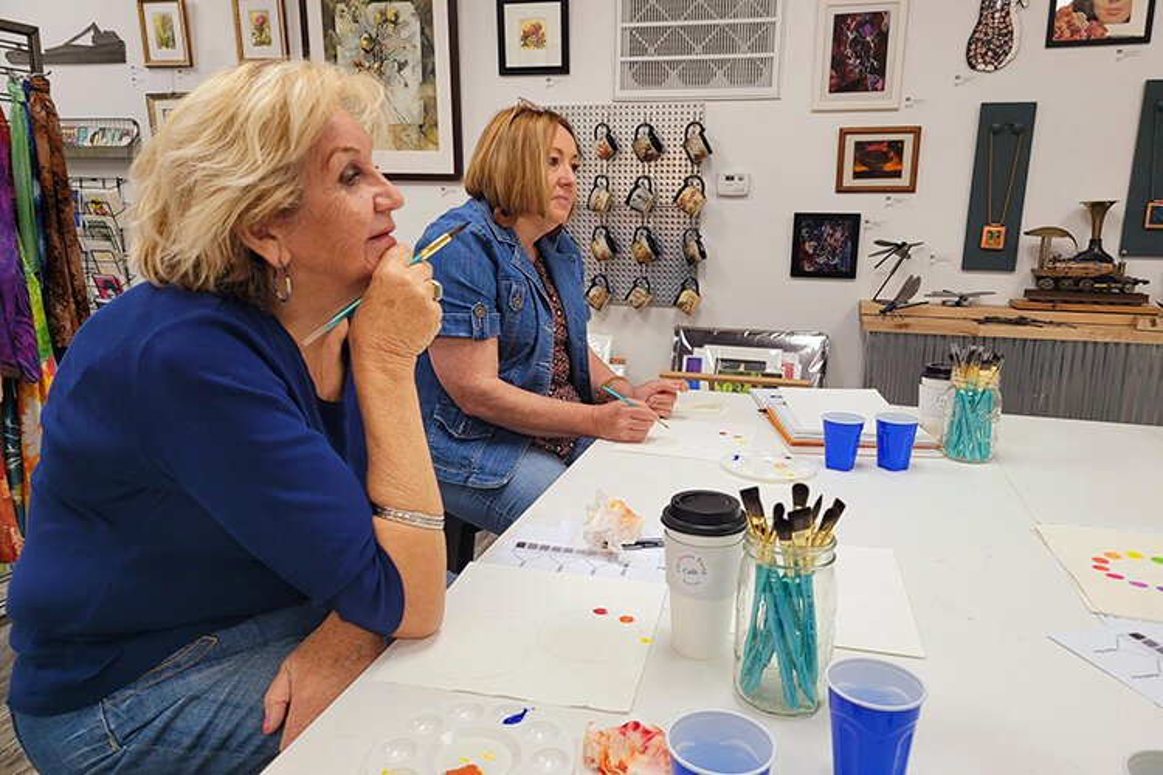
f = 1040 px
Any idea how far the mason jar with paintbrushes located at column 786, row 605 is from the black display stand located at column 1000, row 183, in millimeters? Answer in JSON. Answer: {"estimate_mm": 1802}
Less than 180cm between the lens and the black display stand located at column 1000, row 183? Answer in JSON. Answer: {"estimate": false}
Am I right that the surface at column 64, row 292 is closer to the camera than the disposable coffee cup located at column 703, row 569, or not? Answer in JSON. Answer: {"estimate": false}
